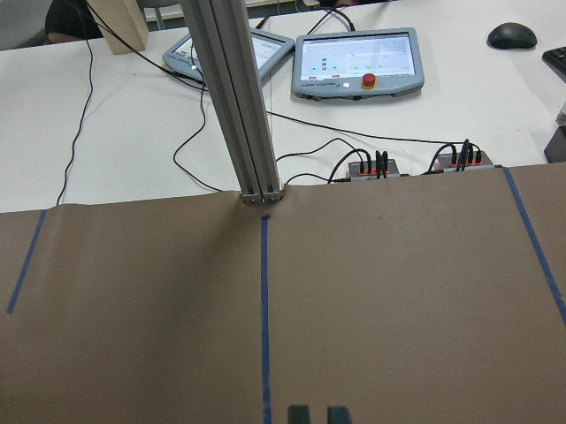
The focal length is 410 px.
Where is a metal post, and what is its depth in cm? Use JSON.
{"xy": [217, 22], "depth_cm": 43.3}
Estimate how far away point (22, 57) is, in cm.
115.0
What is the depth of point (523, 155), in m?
0.794
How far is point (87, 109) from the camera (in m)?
0.995
